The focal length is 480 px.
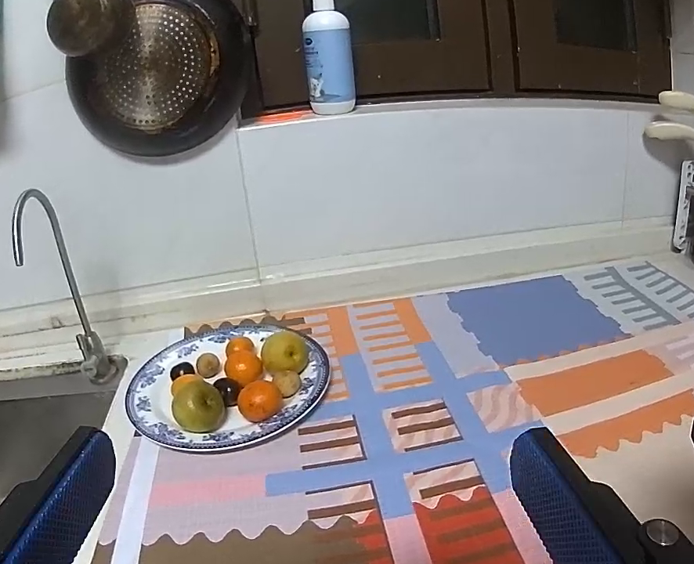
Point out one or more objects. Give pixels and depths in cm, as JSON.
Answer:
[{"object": "pump bottle", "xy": [330, 48], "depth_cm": 54.0}, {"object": "blue-and-white plate", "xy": [310, 388], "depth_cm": 46.0}]

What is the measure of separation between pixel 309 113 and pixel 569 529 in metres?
0.596

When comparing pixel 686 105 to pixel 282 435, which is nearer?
pixel 282 435

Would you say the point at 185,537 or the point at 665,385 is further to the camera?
the point at 665,385

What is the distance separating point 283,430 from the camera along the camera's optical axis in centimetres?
41.0

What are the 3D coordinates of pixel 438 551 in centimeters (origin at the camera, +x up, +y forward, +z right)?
(-18.6, 29.3, 6.6)

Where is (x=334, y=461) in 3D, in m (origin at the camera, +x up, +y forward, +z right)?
(-0.151, 0.385, -0.009)

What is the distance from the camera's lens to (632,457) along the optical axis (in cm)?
34.2

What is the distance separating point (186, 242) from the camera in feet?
1.974

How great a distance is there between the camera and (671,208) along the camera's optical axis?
2.344ft

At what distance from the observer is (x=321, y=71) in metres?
0.555

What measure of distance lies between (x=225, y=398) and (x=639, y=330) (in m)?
0.490

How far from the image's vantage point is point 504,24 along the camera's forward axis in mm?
616

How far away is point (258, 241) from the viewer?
619mm

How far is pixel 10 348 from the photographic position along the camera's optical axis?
0.590m

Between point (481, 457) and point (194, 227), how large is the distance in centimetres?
43.8

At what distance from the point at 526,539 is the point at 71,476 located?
0.314m

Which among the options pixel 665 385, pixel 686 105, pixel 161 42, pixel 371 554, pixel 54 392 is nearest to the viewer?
pixel 371 554
